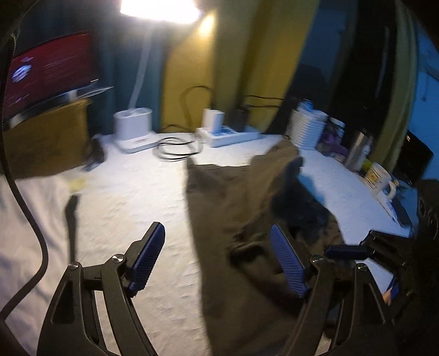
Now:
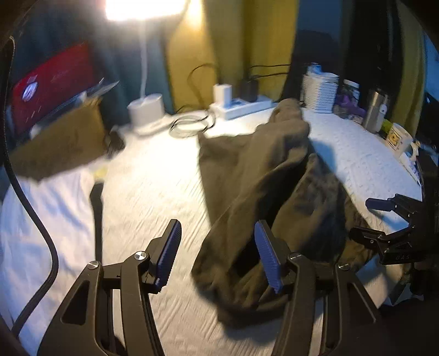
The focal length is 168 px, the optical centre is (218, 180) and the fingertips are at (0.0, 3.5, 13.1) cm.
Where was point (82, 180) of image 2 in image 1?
[57, 189]
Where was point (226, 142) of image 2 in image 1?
[216, 172]
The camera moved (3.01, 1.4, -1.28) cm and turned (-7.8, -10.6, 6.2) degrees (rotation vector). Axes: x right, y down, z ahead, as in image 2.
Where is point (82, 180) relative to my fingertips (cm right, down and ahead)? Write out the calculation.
In image 1: (57, 189)
Lens distortion: too large to triangulate
Depth by eye ≈ 21.2 cm
Right of the camera ≈ -22.8 cm
Down from the camera ≈ -0.1 cm
Offset = (right, down, depth) - fingertips = (-22.8, -0.1, 21.2) - (0.0, 3.5, 13.1) = (-22.8, -3.6, 8.1) cm
Between the fingers? no
